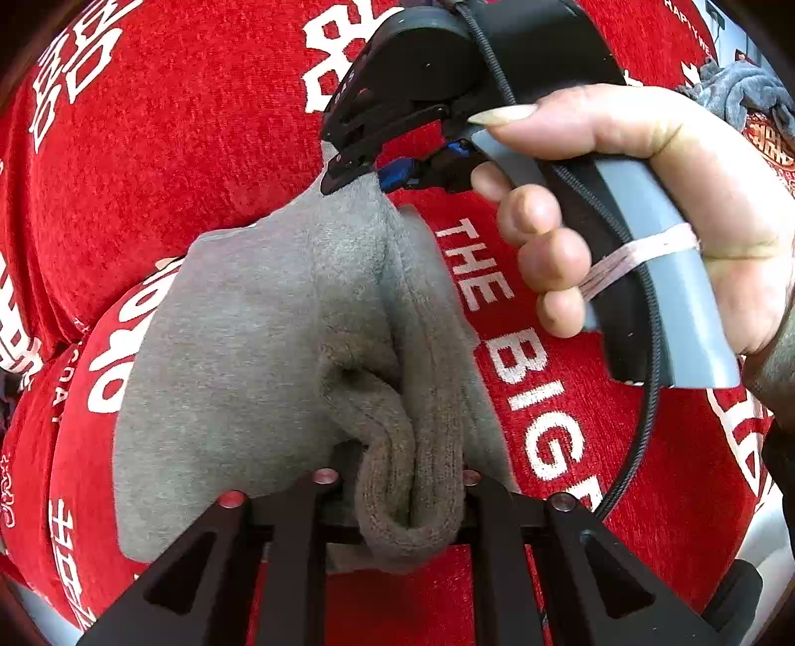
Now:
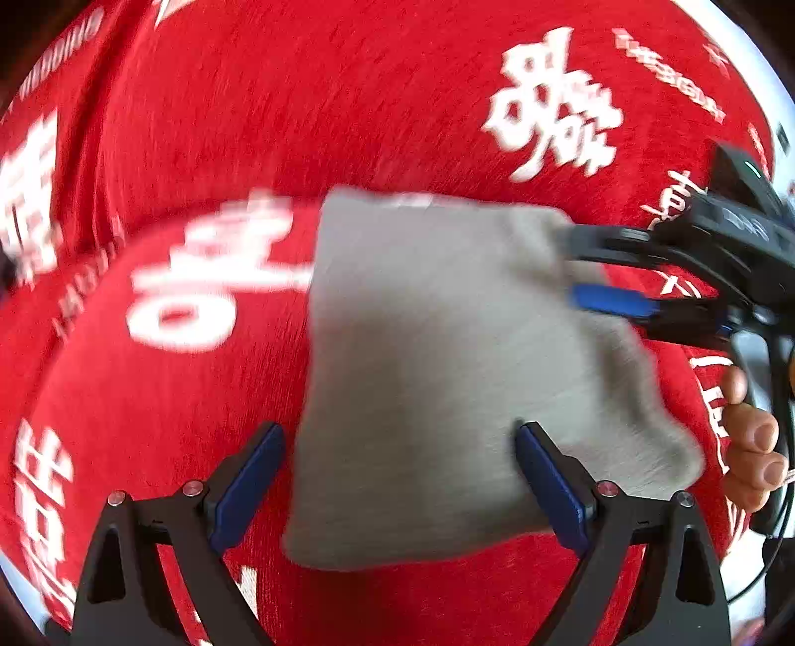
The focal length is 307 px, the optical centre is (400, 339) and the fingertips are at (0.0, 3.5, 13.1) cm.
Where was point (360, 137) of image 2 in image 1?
[205, 186]
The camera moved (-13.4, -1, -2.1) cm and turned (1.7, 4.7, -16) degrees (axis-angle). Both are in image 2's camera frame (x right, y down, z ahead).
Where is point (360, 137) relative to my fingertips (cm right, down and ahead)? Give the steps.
Same point in image 1: (205, 186)
Lens distortion: too large to triangulate
Depth ≈ 25.4 cm
Right of the camera ≈ -4.0 cm
Down from the camera ≈ -20.0 cm
From the fingertips = (right, down, depth) − fingertips = (-4.0, -20.0, 25.4) − (0.0, 3.5, 13.1) = (-4.0, -23.5, 12.3) cm
Is that point where the fingertips would close? no
